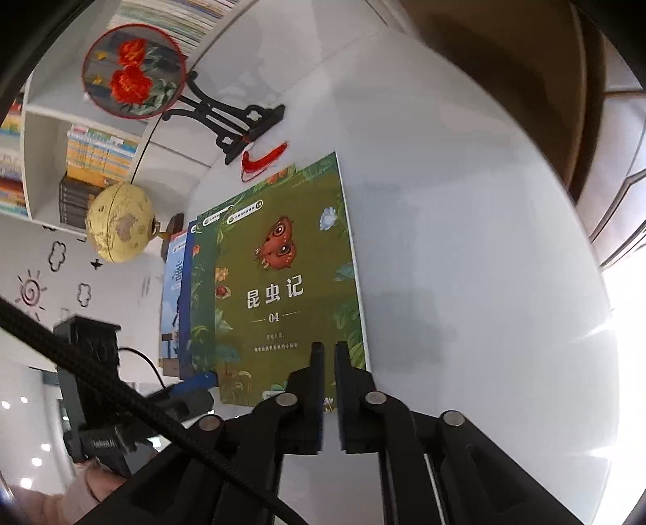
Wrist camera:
(1) Please compare the spot at pixel (438, 381) and the spot at pixel (221, 408) and say which is nearer to the camera.
Solution: spot at pixel (438, 381)
(2) What depth would a depth sensor at the camera report for the spot at pixel (444, 423) (metres)? Round it. Leave out the unit.
Solution: 0.06
(3) Which is nearer in depth, the spot at pixel (302, 411) or the spot at pixel (382, 116)?
Solution: spot at pixel (302, 411)
(4) Ranking the spot at pixel (483, 364) and the spot at pixel (261, 288) by distance from the camera, which comes out farther?
Solution: spot at pixel (261, 288)
